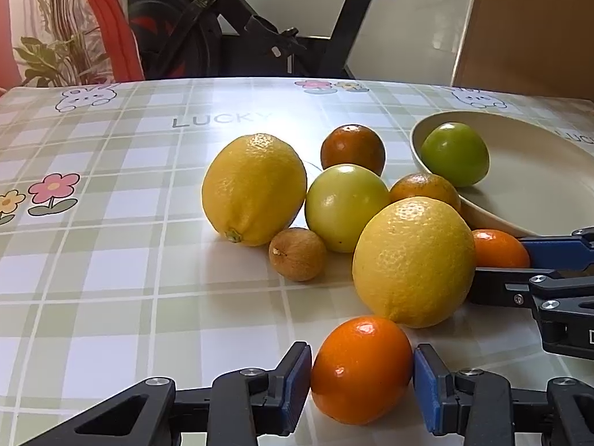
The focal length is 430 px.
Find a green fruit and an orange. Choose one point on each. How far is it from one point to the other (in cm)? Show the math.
Green fruit: pixel (452, 152), depth: about 28.3 cm
Orange: pixel (363, 365), depth: about 13.7 cm
Offset in the image plane: about 12.2 cm
Depth offset = 28.3 - 13.7 = 14.6 cm
Distance = sqrt(offset in the image plane^2 + depth offset^2) = sqrt(12.2^2 + 14.6^2) = 19.0 cm
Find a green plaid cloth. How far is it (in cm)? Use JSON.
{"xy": [82, 289], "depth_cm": 18.8}
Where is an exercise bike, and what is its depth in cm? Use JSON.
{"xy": [181, 2], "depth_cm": 94.9}
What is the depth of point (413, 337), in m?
0.200
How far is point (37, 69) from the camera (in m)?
0.706
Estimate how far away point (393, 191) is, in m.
0.239
